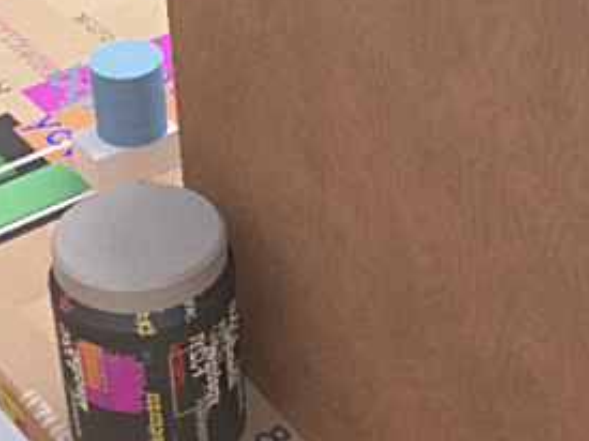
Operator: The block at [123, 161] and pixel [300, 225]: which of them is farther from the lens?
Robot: That's the block at [123, 161].
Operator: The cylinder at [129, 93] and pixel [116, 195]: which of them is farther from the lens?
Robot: That's the cylinder at [129, 93].
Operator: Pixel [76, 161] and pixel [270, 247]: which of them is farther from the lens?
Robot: That's pixel [76, 161].
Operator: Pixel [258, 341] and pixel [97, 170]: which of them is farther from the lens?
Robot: That's pixel [97, 170].
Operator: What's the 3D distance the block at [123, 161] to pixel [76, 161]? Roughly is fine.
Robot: Around 3 cm, point to point.
